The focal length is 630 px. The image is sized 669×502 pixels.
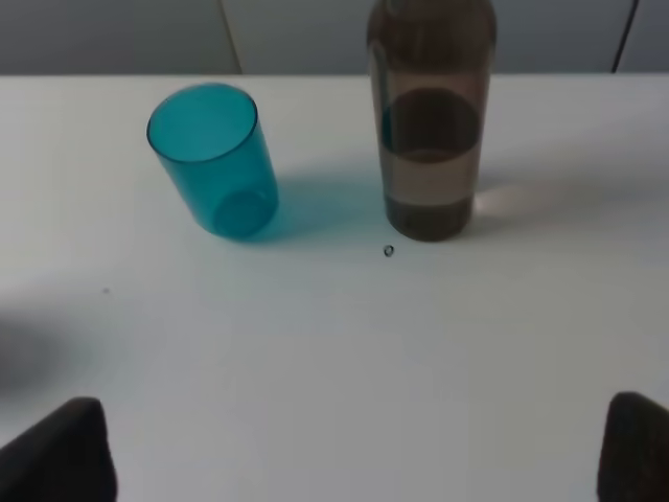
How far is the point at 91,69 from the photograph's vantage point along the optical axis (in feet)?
2.474

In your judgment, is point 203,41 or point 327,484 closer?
point 327,484

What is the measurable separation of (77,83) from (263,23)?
7.95 inches

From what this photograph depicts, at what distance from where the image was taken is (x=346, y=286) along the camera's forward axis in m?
0.431

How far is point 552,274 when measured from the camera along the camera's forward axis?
419 millimetres

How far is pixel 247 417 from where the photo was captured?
385 millimetres

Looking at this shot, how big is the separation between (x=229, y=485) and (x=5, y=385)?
0.172m

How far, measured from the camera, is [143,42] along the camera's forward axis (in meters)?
0.714

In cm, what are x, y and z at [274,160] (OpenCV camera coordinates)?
(-4.9, -7.2, 50.0)

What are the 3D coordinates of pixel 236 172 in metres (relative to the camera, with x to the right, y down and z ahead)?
(-0.064, -0.051, 0.404)

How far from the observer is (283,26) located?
0.664 meters

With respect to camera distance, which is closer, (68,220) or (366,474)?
(366,474)

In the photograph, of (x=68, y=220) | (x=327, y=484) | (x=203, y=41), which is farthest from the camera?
(x=203, y=41)

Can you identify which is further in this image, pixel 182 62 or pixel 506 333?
pixel 182 62

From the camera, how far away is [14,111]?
0.554 metres

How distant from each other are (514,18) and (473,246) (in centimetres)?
26.9

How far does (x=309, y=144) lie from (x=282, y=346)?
17.5 cm

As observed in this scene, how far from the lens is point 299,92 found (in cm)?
53.7

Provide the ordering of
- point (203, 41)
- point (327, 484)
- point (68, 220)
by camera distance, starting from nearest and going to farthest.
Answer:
point (327, 484)
point (68, 220)
point (203, 41)

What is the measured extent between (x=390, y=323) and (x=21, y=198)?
310 millimetres

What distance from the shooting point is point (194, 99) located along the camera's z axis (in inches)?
16.65

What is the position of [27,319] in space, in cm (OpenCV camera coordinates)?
(-21.4, 4.6, 44.5)

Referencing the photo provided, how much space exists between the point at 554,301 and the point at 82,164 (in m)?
0.375
